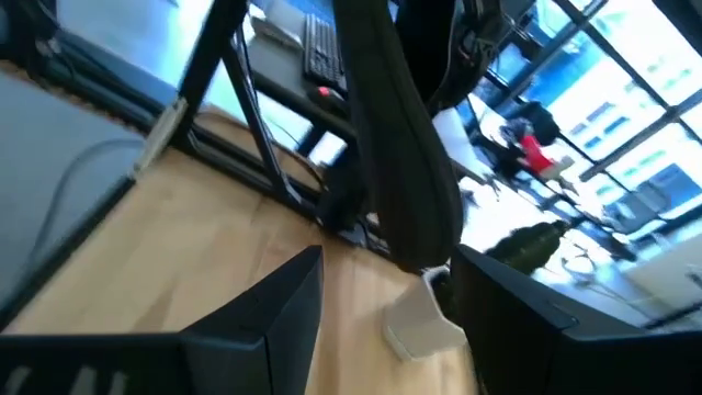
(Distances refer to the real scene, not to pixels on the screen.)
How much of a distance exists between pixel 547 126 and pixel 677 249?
2.58 meters

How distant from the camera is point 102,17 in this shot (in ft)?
7.64

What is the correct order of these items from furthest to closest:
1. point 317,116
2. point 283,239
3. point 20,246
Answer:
point 317,116
point 283,239
point 20,246

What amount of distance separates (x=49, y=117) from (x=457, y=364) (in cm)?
85.2

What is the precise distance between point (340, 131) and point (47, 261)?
677 millimetres

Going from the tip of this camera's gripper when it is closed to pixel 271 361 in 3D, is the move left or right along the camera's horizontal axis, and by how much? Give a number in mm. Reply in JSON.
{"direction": "left", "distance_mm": 25}

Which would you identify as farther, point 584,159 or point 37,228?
point 584,159

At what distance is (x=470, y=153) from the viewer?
3.947 feet

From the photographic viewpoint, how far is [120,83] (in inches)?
26.00

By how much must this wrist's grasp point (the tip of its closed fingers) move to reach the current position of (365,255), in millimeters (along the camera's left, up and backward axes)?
(-6, -103, -677)

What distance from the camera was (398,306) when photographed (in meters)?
0.66

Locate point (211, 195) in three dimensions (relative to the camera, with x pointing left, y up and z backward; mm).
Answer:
(263, 7, -638)

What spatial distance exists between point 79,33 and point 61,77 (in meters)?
2.07

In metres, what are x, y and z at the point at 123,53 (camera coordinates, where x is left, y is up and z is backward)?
(1.481, 0.923, -2.227)

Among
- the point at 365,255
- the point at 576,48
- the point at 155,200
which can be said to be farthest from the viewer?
the point at 576,48

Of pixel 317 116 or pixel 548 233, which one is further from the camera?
pixel 317 116

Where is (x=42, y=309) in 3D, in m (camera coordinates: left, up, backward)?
(0.351, -0.122, -0.392)

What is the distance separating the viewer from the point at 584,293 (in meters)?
3.58

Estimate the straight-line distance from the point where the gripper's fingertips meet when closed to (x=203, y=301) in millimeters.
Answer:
477

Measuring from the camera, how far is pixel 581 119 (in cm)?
413.0

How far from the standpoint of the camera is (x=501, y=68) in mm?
3864

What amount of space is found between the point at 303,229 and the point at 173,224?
243 millimetres

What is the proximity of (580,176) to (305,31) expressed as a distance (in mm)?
4596

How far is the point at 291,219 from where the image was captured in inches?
28.34

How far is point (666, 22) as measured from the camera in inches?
134.51

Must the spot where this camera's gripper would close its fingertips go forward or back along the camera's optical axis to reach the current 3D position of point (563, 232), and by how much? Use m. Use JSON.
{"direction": "forward", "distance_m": 0.385}
